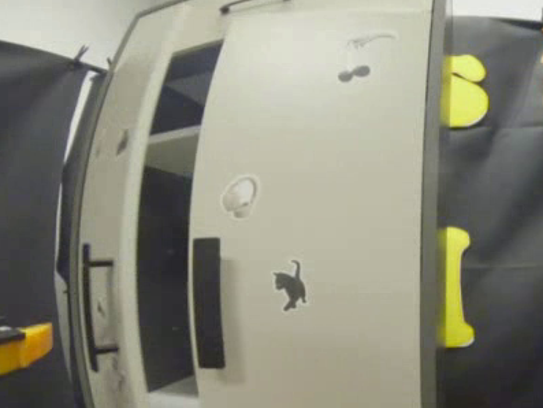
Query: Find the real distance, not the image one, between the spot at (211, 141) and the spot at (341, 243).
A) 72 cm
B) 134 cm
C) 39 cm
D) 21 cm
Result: D
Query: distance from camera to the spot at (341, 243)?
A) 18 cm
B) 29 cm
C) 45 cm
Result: C
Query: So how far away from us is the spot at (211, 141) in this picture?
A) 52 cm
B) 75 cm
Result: A
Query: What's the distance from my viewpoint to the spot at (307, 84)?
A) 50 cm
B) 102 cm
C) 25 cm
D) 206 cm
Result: A
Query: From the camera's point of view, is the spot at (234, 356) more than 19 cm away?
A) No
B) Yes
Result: B
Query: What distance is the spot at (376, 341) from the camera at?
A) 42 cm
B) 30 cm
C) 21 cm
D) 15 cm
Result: A
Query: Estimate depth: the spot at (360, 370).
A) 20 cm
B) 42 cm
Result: B
